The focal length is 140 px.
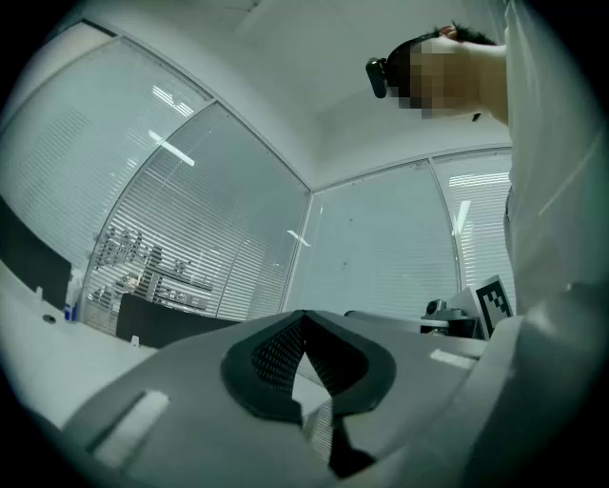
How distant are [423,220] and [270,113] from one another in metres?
1.672

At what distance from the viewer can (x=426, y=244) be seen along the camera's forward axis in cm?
69.6

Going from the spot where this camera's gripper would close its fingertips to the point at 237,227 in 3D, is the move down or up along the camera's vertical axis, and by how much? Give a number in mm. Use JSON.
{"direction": "up", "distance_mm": 141}

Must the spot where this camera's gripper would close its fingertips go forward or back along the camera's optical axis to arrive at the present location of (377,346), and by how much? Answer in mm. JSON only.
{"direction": "back", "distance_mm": 56}

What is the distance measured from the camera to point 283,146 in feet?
4.246

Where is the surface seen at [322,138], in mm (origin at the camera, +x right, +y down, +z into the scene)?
(297, -1577, 1950)

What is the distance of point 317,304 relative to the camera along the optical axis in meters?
0.980

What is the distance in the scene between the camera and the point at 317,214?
1391 mm

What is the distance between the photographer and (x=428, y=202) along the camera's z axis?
767 millimetres

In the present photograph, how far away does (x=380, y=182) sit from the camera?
43.04 inches

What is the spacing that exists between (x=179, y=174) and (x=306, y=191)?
1.193 m

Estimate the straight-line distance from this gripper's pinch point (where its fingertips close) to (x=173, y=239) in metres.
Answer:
0.868

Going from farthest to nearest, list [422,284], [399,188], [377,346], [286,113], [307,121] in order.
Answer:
[307,121]
[286,113]
[399,188]
[422,284]
[377,346]

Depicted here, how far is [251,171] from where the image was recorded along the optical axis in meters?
1.029

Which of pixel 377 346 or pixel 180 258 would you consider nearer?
pixel 377 346

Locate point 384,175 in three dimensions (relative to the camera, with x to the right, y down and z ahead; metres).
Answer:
(0.710, -0.559, 1.088)

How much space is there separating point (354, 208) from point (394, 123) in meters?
1.340

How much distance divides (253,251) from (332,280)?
0.604m

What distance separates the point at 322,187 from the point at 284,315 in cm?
154.7

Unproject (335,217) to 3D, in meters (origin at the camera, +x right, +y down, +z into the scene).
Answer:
(0.283, -0.197, 1.228)

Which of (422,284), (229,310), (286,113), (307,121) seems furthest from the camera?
(307,121)

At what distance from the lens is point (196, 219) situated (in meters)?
0.721

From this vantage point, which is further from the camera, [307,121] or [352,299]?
[307,121]

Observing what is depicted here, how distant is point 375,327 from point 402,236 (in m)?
0.948

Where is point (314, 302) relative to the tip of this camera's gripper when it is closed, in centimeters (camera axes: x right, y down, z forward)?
(7.6, 40.3, 89.0)

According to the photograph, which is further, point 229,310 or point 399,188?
point 399,188

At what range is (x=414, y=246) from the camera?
740mm
